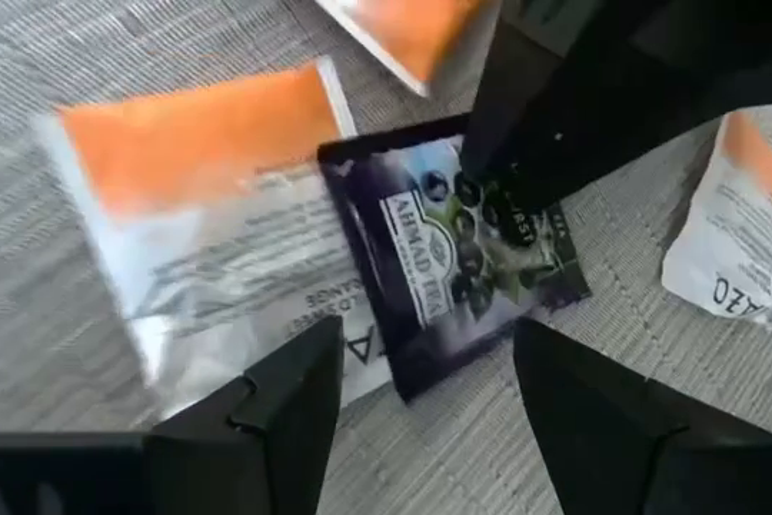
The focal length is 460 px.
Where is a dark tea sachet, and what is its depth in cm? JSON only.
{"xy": [468, 258], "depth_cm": 13.3}
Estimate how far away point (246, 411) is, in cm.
6.3
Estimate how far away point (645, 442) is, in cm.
6.1
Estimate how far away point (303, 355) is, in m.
0.08
